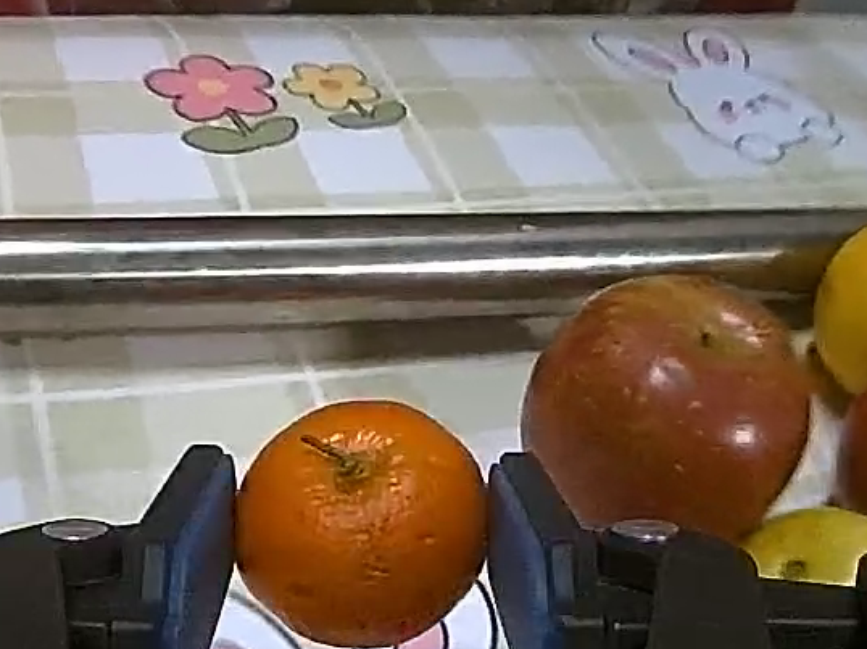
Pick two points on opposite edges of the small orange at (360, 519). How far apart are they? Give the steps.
Real span ≈ 3.1 cm
Opposite edges: (360, 401), (360, 648)
Span in pixels = 648 - 401 = 247 px
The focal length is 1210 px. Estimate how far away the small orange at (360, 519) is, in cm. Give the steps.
Distance = focal length * real span / span in pixels = 1210 * 3.1 / 247 = 15.2 cm
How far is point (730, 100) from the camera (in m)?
0.448
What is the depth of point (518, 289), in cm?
30.2
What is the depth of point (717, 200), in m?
0.389
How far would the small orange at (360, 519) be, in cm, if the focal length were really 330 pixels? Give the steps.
Distance = focal length * real span / span in pixels = 330 * 3.1 / 247 = 4.1 cm
